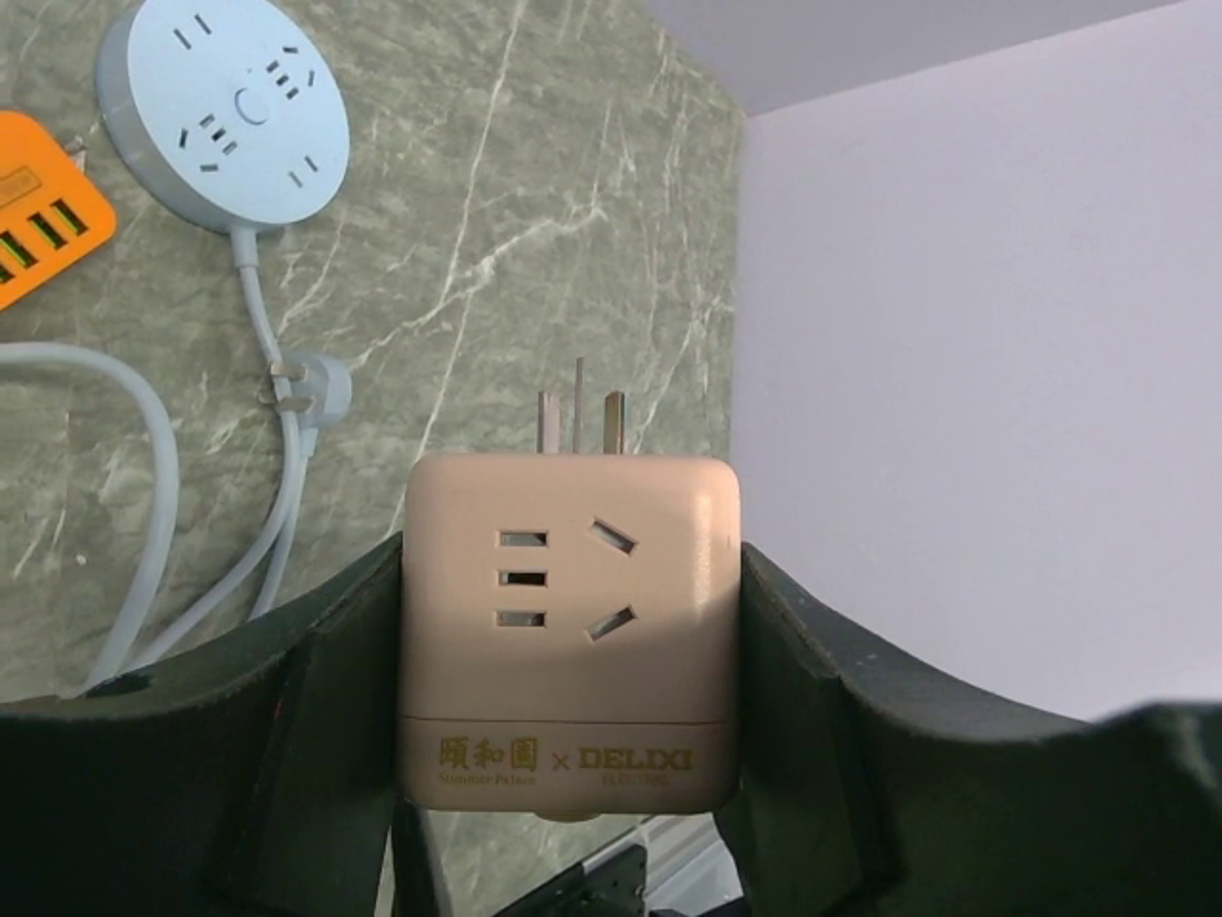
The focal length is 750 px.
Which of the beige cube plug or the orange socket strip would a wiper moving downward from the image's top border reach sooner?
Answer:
the orange socket strip
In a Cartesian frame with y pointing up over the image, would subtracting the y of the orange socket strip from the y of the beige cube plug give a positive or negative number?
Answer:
negative
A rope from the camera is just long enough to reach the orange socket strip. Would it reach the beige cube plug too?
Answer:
yes
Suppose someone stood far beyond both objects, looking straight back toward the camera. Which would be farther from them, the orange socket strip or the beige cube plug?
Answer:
the beige cube plug
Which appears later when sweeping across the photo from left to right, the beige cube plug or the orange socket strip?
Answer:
the beige cube plug
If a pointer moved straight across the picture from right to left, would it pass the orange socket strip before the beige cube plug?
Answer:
no
